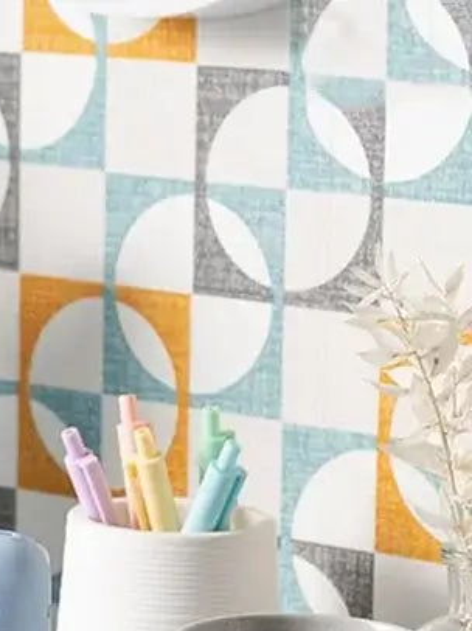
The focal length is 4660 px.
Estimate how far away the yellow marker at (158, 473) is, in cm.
155.4
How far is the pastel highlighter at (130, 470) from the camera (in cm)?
156.6
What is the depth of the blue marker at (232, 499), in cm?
154.9
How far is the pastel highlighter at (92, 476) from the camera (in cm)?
156.5
